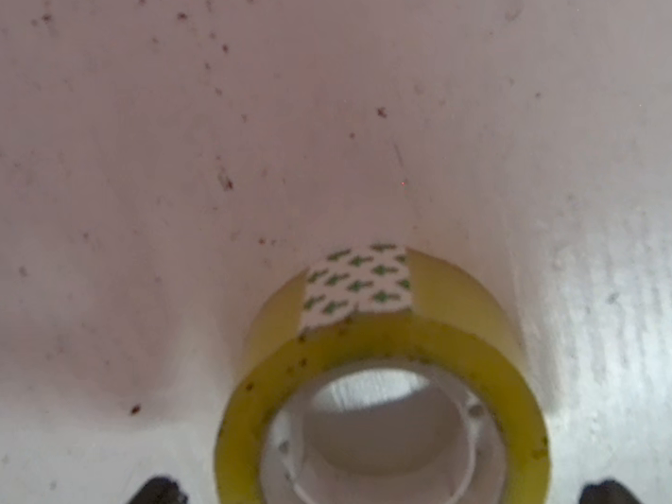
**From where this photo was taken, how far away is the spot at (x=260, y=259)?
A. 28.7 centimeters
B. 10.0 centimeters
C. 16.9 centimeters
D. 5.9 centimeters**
B.

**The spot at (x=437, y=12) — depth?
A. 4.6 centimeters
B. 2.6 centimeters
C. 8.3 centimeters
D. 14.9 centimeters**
C.

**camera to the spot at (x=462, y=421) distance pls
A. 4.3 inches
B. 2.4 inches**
A.

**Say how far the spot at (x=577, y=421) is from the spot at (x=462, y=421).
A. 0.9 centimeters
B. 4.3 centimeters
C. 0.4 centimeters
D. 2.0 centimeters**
D.

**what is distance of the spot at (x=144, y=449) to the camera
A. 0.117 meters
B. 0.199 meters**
A.

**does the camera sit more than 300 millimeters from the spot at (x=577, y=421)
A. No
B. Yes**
A.

